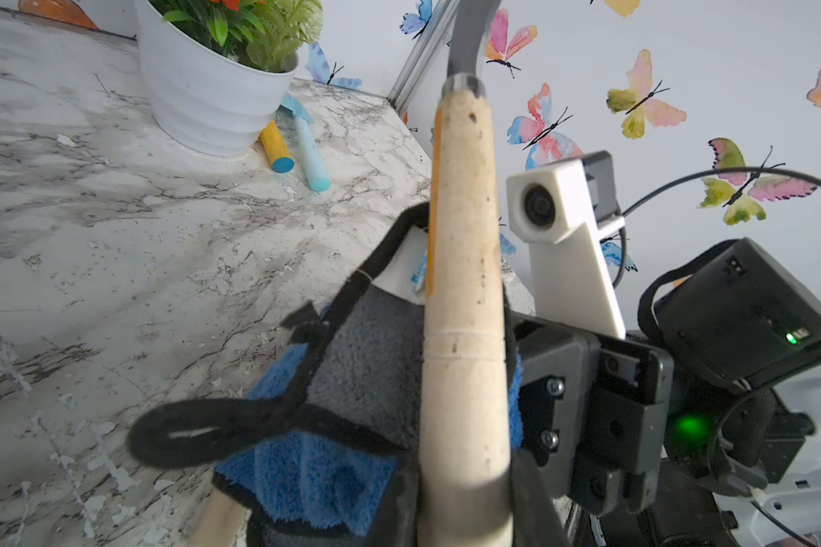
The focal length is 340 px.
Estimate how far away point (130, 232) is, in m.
0.275
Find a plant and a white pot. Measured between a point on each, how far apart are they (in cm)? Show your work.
Plant: pixel (251, 12), depth ≈ 29.8 cm
White pot: pixel (214, 100), depth ≈ 30.7 cm
Gap in the image plane ≈ 7.9 cm
Depth gap = 30.7 − 29.8 = 0.9 cm
Total distance = √(gap in the image plane² + depth gap²) = √(7.9² + 0.9²) = 8.0 cm
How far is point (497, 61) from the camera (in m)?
0.638
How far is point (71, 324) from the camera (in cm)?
22.3
